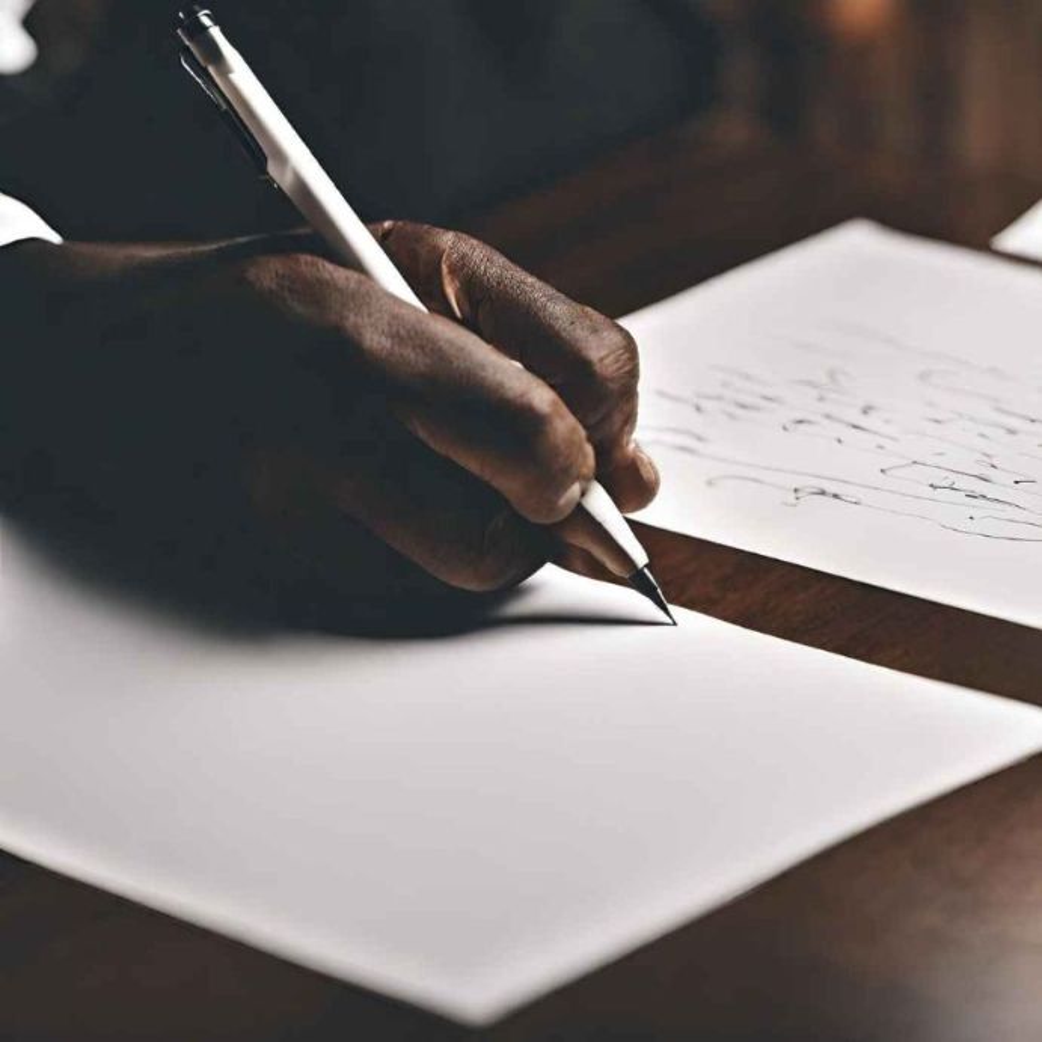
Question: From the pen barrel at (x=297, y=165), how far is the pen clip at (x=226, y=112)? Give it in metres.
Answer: 0.018 m

